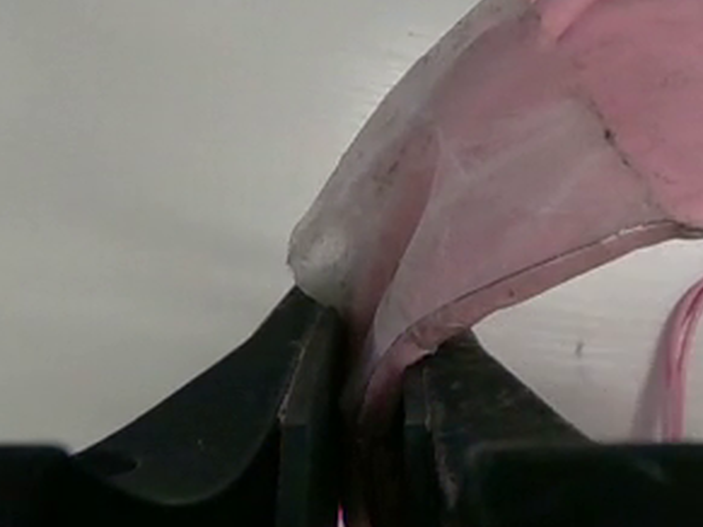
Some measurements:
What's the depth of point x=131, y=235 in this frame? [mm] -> I'd say 319 mm.
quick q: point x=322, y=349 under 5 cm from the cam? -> nope
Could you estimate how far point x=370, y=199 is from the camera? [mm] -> I'd say 122 mm.
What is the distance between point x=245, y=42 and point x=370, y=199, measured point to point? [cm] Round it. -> Just about 22 cm.
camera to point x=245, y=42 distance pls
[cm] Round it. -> 33 cm from the camera.
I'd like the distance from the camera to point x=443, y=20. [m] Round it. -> 0.34 m or so.
